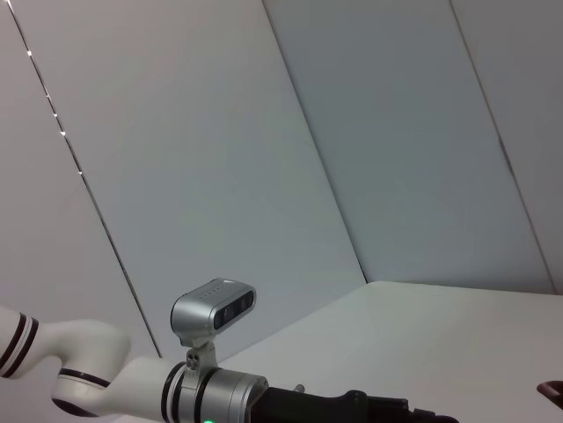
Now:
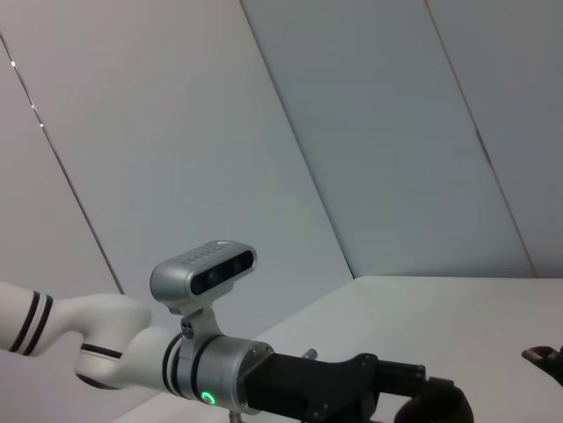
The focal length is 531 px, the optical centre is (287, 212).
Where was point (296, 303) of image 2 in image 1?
[305, 304]
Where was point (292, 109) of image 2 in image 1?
[308, 107]
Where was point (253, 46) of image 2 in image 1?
[271, 41]
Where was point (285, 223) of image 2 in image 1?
[297, 223]
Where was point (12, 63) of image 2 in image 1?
[28, 53]
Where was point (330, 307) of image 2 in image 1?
[340, 310]
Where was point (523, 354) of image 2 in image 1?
[538, 388]
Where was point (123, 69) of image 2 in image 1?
[138, 62]
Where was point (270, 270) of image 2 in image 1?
[280, 271]
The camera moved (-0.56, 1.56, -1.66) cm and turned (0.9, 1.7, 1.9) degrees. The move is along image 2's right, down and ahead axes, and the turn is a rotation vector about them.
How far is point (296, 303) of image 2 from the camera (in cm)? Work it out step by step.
In image 1: (305, 304)
Lens distortion: small
With the camera's turn undone = (305, 304) rotated by (-0.9, -1.7, -1.9) degrees = (292, 312)
Parallax in y = 312 - 303 = 9 px, too small to triangulate
Estimated depth ≈ 99.9 cm
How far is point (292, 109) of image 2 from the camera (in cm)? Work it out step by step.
In image 1: (308, 107)
Lens distortion: small
With the camera's turn undone = (308, 107) rotated by (-0.9, -1.7, -1.9) degrees = (289, 115)
Parallax in y = 115 - 109 = 6 px, too small to triangulate
Estimated depth ≈ 99.7 cm
